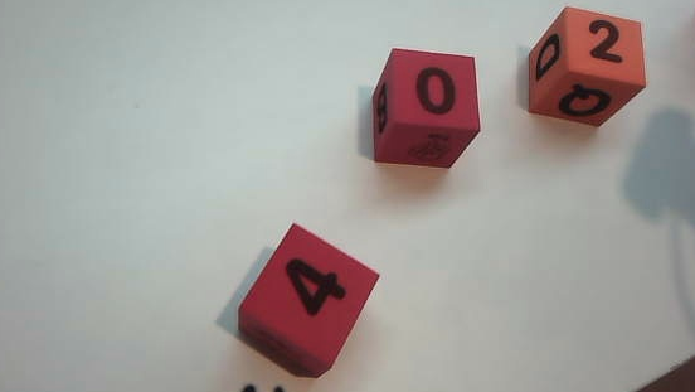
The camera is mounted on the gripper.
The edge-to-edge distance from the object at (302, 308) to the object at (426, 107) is 0.080 m.
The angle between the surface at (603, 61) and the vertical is 89°.
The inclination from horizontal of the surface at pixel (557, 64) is 89°.
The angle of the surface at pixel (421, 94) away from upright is 90°.
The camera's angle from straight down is 25°.
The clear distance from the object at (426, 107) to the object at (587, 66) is 0.058 m.
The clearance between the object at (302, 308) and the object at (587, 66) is 0.178 m.
